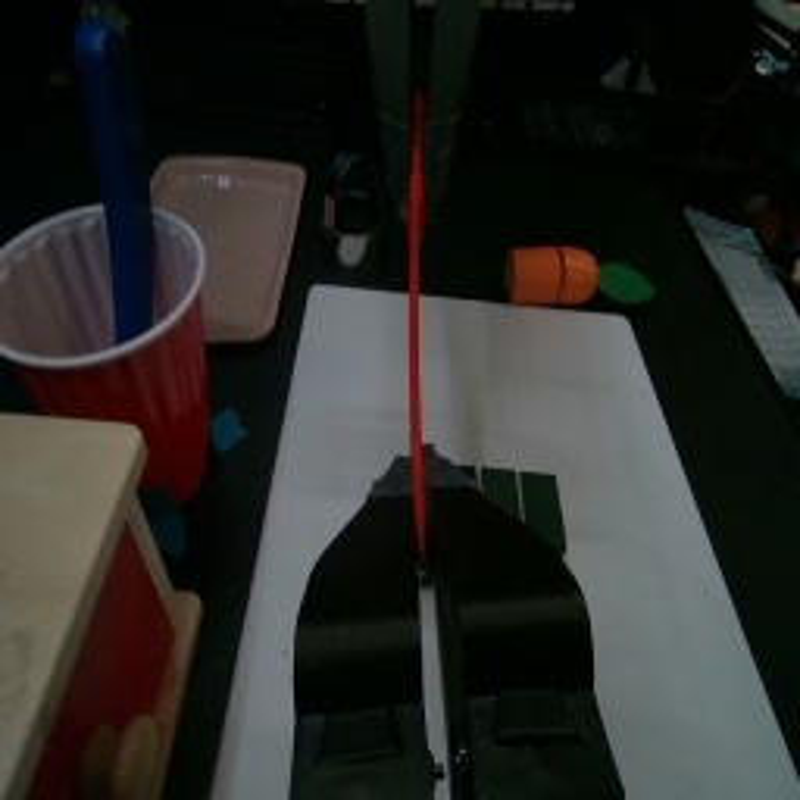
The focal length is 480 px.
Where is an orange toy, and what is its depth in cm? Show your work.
Pixel: (554, 273)
Opposite edges: (507, 275), (598, 275)
Span in pixels = 598 - 507 = 91 px
True span: about 8.0 cm
Distance from the camera = focal length * true span / span in pixels = 480 * 8.0 / 91 = 42.2 cm
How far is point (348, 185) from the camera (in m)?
0.447
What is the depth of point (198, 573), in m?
0.261
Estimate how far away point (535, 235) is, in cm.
50.0
